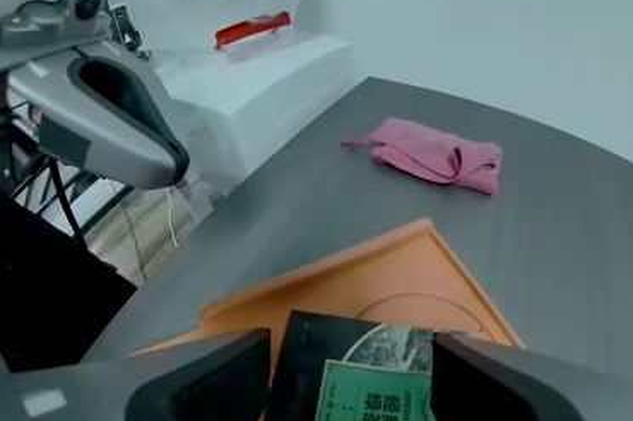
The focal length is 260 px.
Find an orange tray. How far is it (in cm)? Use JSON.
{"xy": [416, 284], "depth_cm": 12.6}
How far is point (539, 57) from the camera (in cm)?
31.4
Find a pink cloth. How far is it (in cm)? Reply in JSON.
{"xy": [435, 156], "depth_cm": 27.8}
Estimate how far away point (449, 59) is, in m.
0.390
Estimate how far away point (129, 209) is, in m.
1.272
